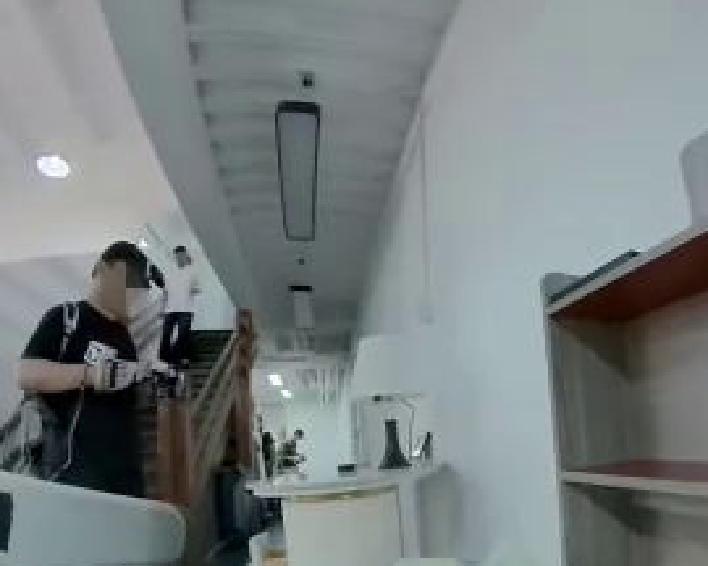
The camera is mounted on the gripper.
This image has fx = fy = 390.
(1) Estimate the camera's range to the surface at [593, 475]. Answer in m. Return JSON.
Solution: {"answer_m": 0.33}
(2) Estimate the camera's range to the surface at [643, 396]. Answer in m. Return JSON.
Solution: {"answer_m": 0.41}
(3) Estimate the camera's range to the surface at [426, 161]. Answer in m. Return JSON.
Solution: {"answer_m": 1.90}
